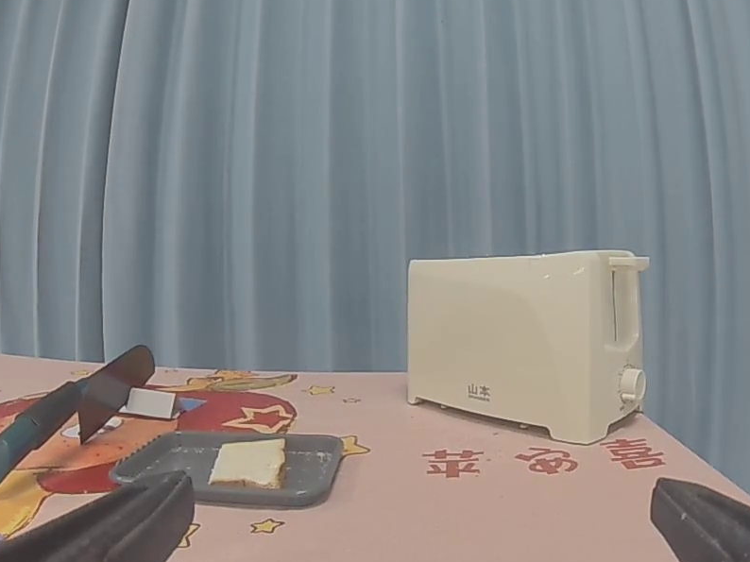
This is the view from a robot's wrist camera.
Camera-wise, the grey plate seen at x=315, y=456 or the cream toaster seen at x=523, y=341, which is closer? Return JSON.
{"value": "grey plate"}
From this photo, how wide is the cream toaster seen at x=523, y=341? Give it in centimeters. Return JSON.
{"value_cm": 14.9}
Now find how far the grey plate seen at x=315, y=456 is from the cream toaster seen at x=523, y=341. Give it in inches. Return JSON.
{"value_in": 7.8}
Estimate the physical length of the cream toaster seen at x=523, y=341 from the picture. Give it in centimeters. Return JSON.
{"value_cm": 23.7}
